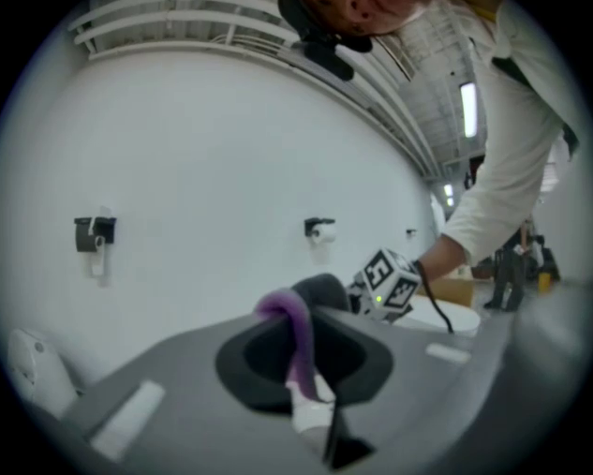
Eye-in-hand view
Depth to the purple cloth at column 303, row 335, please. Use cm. Around 8.8 centimetres
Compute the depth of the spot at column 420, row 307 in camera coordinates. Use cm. Around 71.5 centimetres
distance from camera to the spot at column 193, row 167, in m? Around 0.524 metres
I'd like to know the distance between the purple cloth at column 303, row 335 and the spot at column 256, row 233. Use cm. Around 62.0 centimetres
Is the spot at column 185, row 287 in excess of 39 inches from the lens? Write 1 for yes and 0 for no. 0
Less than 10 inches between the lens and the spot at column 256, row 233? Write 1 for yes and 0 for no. 0
